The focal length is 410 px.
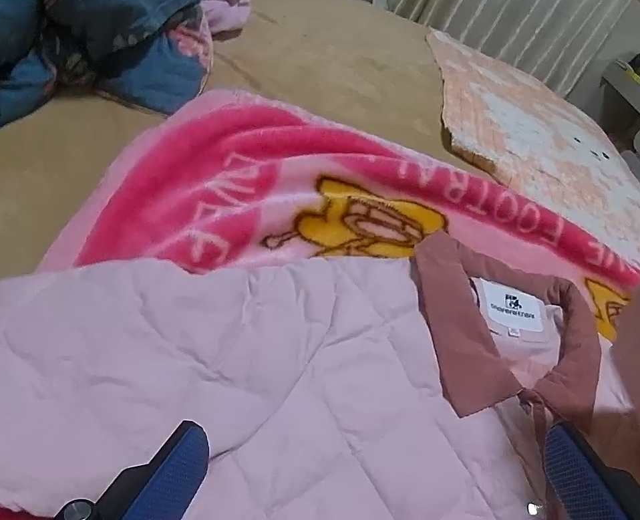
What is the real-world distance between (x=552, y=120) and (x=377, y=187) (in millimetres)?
886

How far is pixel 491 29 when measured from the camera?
83.20 inches

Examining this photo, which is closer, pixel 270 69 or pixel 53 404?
pixel 53 404

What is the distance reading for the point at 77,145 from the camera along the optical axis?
1.416ft

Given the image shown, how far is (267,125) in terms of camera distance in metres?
0.485

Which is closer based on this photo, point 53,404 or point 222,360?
point 53,404

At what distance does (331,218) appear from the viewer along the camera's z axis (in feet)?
1.412

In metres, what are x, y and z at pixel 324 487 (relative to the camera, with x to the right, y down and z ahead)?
(0.000, 0.137, 0.224)

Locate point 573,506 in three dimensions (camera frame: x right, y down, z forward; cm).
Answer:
(6.1, 5.9, 7.2)

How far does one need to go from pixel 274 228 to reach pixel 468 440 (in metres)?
0.258

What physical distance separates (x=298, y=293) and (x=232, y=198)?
0.454 ft

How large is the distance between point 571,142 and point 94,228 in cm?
112.9

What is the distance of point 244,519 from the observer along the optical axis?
0.643 ft

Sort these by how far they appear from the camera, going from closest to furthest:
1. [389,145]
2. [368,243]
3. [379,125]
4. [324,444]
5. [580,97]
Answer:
[324,444], [368,243], [389,145], [379,125], [580,97]

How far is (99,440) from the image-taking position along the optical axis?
194 mm

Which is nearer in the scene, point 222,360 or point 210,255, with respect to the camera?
point 222,360

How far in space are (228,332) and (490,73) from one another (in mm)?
1214

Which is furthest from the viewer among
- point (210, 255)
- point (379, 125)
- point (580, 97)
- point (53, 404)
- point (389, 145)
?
point (580, 97)

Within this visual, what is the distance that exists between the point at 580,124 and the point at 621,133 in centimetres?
146.1

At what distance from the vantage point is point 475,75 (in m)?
1.044

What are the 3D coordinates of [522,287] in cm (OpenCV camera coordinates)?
(22.2, 2.6, 41.6)

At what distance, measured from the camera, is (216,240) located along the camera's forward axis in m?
0.360

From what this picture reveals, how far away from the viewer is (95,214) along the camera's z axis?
1.125 feet
